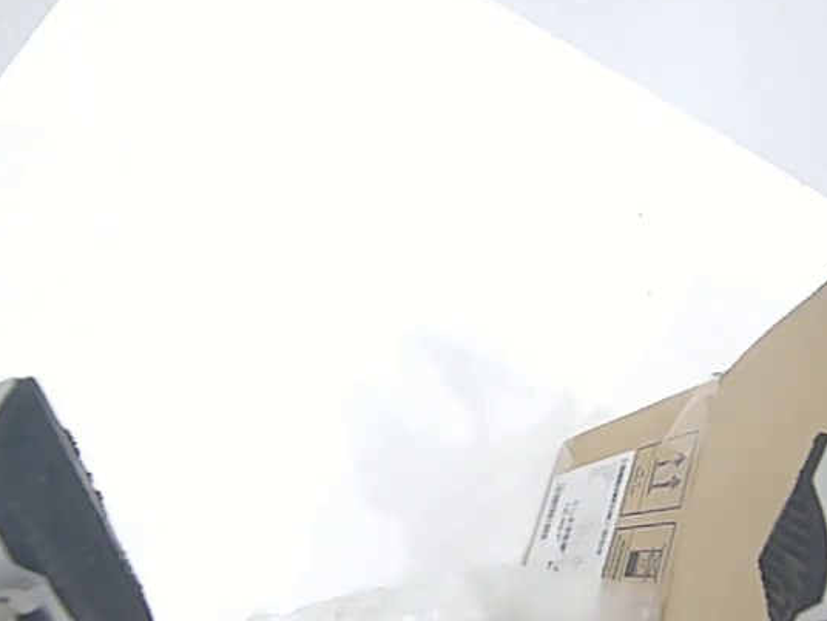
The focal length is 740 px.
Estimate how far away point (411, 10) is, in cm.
47.4
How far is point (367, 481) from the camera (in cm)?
40.9
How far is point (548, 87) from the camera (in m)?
0.49
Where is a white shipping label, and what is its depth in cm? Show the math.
Pixel: (583, 502)
Endpoints: (561, 572), (592, 464)
Size in the image = sqrt((592 - 561)^2 + (572 - 464)^2) = 112 px
Real size: about 6.0 cm
Depth = focal length * real size / size in the image = 740 * 6.0 / 112 = 39.6 cm
